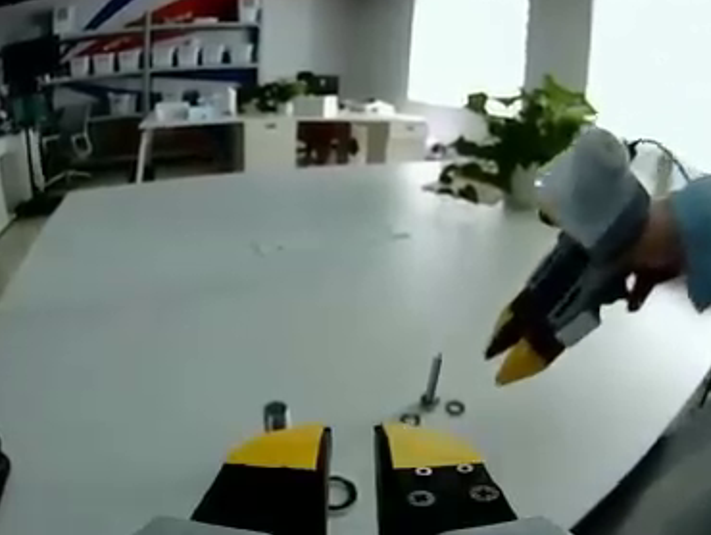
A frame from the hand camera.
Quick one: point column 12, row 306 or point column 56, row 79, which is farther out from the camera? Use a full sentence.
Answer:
Out of point column 56, row 79 and point column 12, row 306, the one further from the camera is point column 56, row 79.
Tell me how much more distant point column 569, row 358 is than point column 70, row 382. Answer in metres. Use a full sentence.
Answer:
The offset in depth of point column 569, row 358 relative to point column 70, row 382 is 0.101 meters.
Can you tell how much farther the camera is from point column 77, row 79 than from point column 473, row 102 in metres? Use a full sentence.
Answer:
The distance from the camera to point column 77, row 79 exceeds that to point column 473, row 102 by 2.935 meters.
